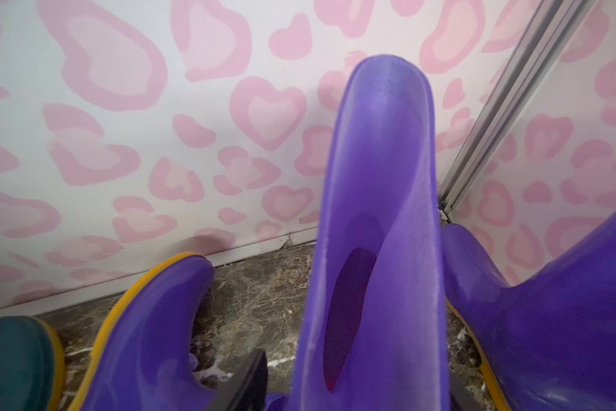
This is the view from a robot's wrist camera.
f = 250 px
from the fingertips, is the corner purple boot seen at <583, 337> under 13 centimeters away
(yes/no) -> No
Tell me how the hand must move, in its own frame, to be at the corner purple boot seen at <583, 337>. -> 17.5 centimeters right, 6.1 centimeters down and 6.3 centimeters forward
